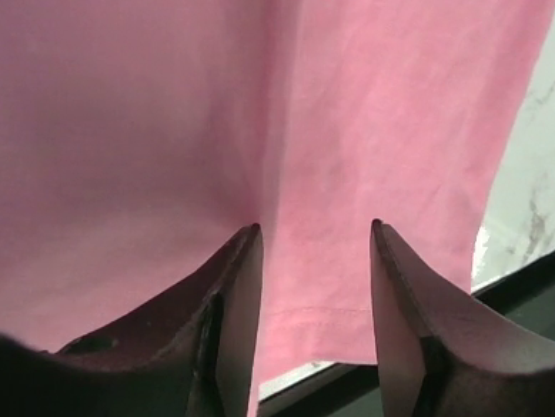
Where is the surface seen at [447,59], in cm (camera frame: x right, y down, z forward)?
(5.9, -5.2, 18.7)

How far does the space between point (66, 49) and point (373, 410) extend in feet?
0.715

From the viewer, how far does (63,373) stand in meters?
0.043

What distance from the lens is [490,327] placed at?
0.265 feet

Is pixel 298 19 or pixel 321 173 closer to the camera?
pixel 298 19

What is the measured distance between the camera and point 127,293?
161mm

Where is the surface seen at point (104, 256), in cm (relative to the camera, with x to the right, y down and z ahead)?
(-4.5, 1.2, 15.1)

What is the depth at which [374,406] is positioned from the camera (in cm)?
26.9

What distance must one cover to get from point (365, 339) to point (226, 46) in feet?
0.424

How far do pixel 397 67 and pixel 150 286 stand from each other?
10.2 centimetres

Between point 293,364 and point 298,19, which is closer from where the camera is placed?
point 298,19

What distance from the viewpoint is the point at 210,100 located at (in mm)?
146

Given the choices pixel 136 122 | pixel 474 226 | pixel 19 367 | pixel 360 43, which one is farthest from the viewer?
pixel 474 226

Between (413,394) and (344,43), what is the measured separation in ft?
0.364

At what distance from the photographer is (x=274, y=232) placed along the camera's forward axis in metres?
0.181

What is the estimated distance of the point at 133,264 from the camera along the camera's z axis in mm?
157

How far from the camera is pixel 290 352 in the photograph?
0.689 ft

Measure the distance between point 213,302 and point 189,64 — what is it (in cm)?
6.8

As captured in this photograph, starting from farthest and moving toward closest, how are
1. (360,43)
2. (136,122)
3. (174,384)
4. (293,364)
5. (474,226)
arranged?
1. (474,226)
2. (293,364)
3. (360,43)
4. (136,122)
5. (174,384)

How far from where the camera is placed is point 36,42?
11.8 centimetres

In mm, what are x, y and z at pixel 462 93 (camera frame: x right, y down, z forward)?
(68, -42, 199)

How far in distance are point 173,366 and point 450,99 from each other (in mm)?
160

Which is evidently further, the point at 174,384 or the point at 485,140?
the point at 485,140
